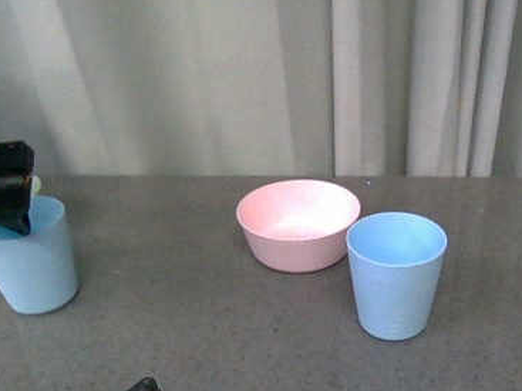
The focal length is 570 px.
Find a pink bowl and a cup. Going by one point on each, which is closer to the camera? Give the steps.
Pink bowl: pixel (295, 221), depth: about 61.0 cm
Cup: pixel (396, 249), depth: about 47.8 cm
Compare the depths: 47.8 < 61.0
Answer: cup
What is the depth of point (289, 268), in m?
0.538
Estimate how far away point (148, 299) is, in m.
0.510
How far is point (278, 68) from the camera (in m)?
0.653
